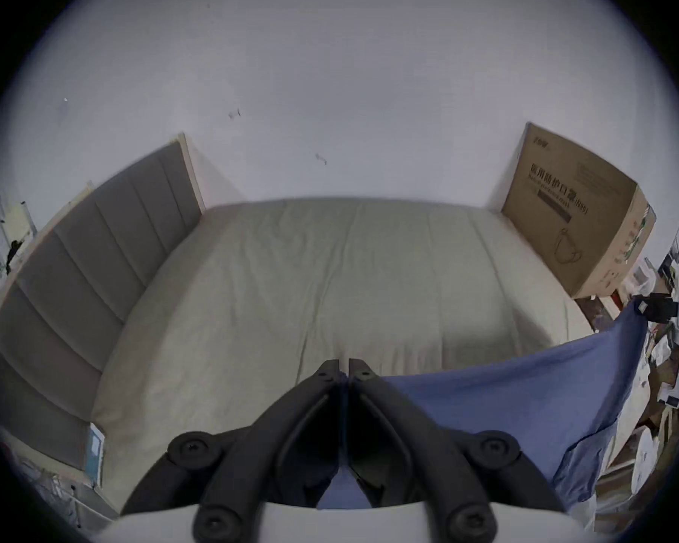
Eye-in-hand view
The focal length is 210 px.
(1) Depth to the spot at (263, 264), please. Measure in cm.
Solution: Around 57.3 centimetres.
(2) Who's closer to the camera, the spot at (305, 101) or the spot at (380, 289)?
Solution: The spot at (380, 289).
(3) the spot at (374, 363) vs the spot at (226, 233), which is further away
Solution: The spot at (226, 233).
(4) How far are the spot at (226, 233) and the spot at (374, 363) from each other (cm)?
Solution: Around 65.0 centimetres.
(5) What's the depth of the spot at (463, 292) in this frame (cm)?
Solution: Around 49.5 centimetres.
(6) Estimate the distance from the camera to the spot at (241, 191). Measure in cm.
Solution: Around 85.1 centimetres.
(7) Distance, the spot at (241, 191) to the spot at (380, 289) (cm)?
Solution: Around 75.2 centimetres.
